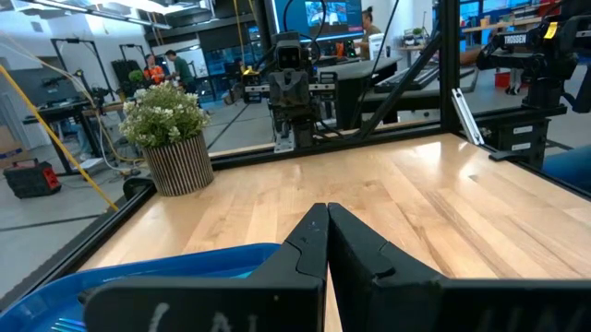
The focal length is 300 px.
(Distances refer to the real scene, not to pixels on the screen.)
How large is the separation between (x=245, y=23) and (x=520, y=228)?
4.993 meters

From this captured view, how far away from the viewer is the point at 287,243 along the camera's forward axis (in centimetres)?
7.4

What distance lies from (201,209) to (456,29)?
2.139 feet

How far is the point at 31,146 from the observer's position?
4500mm

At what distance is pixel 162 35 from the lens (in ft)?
15.856

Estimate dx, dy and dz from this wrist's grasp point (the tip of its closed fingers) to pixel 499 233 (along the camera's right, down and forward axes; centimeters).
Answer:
(23.8, 6.1, 25.7)

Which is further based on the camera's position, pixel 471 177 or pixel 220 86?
pixel 220 86

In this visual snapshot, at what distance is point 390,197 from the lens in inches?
19.65

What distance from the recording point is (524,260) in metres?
0.318

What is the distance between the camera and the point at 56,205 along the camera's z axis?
3.485 metres

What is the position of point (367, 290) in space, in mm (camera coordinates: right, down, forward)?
(14, 24, 60)

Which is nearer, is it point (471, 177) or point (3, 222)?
point (471, 177)

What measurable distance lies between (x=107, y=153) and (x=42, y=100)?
3.480 feet

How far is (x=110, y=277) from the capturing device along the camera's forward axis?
394 mm

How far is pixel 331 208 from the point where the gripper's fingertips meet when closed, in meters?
0.011

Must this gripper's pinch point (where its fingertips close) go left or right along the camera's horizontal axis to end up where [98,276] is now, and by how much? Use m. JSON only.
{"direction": "left", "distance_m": 0.276}

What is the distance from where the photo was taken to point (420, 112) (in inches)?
39.11

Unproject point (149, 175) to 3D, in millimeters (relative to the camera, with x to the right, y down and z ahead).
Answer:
(-354, 15, 708)

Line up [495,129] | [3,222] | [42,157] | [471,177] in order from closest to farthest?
[471,177] < [495,129] < [3,222] < [42,157]

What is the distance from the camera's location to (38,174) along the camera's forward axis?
3875 mm

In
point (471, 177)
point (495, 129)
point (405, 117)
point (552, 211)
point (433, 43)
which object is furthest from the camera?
point (405, 117)

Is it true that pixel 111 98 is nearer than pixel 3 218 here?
No

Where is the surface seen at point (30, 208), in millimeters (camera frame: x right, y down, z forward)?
(-3152, 468, 3489)

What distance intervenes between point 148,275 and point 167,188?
0.995 ft

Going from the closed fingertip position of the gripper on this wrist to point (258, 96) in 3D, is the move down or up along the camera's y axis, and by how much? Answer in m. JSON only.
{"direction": "up", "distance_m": 0.164}

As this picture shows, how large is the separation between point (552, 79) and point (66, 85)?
220.18 inches

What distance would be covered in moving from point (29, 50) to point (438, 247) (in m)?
5.774
